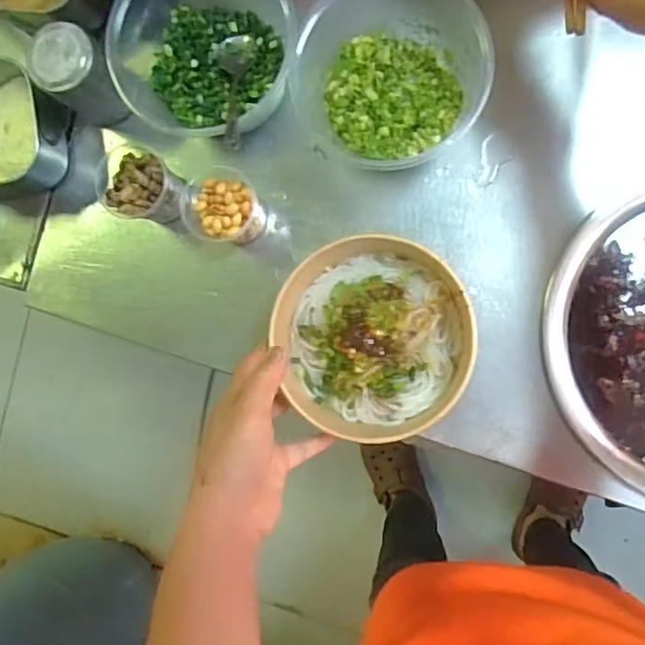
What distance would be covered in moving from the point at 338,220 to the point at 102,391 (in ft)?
3.745

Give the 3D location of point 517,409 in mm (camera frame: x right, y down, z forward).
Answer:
(155, 69, 468)

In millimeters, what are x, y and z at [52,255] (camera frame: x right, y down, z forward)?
(-245, -61, 556)

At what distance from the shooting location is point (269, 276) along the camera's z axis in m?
0.512

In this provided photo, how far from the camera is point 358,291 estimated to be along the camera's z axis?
0.448 meters

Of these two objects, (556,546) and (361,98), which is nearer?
(361,98)

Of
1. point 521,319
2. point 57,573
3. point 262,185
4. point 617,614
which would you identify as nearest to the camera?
point 521,319

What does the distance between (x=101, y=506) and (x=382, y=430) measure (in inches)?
50.44

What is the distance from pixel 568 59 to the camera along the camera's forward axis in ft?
1.560

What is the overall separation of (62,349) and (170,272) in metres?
1.010

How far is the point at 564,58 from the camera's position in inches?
18.76

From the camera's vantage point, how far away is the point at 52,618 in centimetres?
98.3

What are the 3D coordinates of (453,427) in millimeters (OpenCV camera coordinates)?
(105, 84, 474)

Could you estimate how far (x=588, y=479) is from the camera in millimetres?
452

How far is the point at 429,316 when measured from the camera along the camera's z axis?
1.443 ft

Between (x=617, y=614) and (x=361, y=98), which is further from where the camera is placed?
(x=617, y=614)

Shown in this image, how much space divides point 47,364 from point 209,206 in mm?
1128

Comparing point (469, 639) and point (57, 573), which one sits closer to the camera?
point (469, 639)

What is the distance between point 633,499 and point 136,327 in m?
0.440

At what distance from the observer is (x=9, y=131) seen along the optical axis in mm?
564

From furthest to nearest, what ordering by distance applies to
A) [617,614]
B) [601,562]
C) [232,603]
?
[601,562] → [617,614] → [232,603]

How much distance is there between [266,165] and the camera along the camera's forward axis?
51.7 cm

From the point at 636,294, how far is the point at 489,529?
84.4cm
